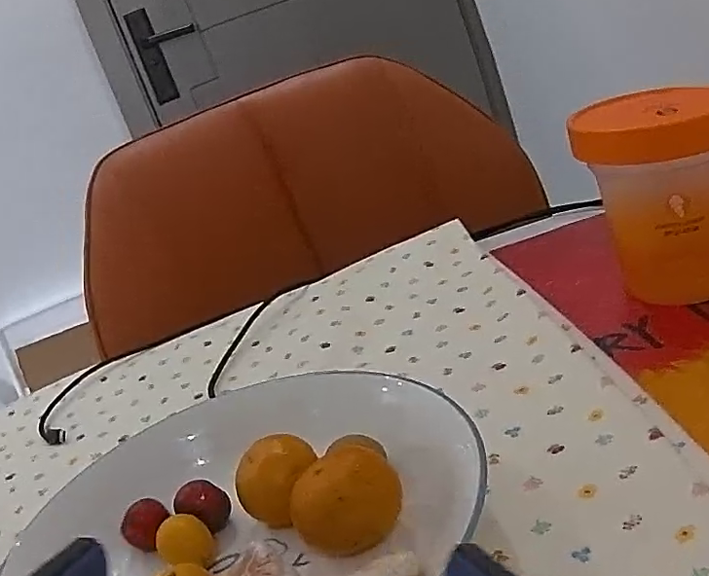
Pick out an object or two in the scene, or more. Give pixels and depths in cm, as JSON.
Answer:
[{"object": "white plate", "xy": [458, 438], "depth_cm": 27.6}, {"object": "orange-lidded tub", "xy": [664, 195], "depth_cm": 36.2}]

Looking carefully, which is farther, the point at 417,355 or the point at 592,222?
the point at 592,222

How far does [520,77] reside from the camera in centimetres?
165.3

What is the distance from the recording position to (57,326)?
171.0 centimetres

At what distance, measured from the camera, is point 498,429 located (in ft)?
1.085

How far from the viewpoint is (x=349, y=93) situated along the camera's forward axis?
2.536 ft

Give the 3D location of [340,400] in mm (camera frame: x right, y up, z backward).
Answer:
(-6, -52, -334)

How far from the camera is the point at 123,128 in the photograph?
1.667 meters

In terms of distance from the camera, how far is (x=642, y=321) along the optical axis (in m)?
0.388

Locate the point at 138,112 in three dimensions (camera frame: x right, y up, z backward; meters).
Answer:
(-0.500, 0.427, -1.645)

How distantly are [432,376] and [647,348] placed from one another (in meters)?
0.119

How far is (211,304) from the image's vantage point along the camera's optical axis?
690 mm

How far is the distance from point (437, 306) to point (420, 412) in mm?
183

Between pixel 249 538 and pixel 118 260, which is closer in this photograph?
pixel 249 538

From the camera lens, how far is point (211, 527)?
1.006ft

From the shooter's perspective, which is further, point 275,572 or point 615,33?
point 615,33

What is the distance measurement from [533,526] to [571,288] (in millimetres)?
218

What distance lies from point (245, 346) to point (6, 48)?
56.10 inches
